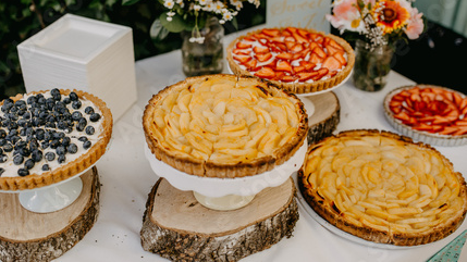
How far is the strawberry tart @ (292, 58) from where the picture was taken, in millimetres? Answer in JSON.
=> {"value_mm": 1436}
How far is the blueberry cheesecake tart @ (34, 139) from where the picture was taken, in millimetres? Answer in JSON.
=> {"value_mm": 1166}
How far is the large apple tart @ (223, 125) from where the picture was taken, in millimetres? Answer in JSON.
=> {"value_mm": 1164}
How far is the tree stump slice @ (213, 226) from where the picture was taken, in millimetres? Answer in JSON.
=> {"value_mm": 1169}
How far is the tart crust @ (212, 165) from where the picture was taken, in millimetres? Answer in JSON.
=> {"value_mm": 1072}
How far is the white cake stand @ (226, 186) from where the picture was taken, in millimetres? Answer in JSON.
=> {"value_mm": 1086}
